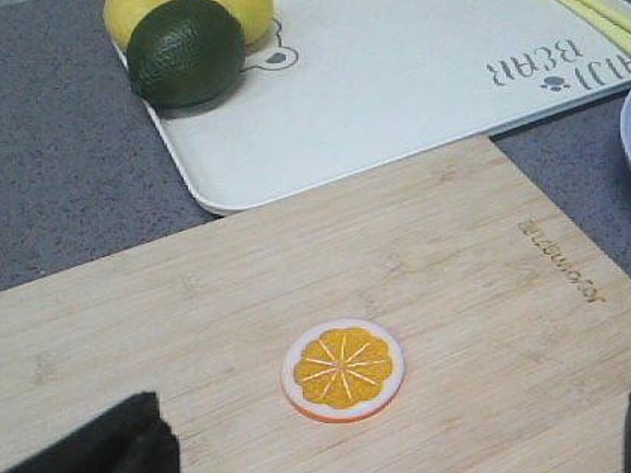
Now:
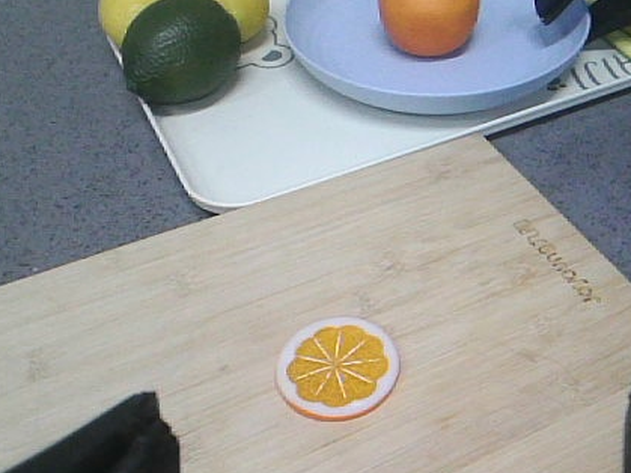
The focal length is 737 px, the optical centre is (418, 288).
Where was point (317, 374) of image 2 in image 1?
[322, 376]
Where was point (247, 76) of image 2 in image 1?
[252, 78]
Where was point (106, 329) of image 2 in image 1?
[112, 331]
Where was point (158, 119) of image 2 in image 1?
[163, 123]
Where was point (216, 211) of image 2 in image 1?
[221, 214]
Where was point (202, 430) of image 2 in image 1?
[209, 431]
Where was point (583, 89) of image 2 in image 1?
[587, 90]
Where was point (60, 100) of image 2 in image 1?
[66, 103]
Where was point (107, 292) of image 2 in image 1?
[114, 295]
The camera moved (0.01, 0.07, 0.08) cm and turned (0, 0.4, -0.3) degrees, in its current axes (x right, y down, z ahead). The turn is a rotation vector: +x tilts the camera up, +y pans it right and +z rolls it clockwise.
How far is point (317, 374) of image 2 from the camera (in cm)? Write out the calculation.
Same point in image 1: (322, 376)
Lens distortion: small
Without the rotation = (322, 376) rotated by (0, -0.4, 0.3) degrees = (316, 376)
Parallax in y = 376 − 374 = 2 px, too small to triangulate
Depth ≈ 34.1 cm
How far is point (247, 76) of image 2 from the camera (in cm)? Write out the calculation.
Same point in image 1: (252, 78)
Lens distortion: small
Without the rotation = (252, 78) rotated by (0, -0.4, 0.3) degrees = (248, 77)
Parallax in x = 248 − 247 = 1 px, too small to triangulate
Depth ≈ 55.1 cm
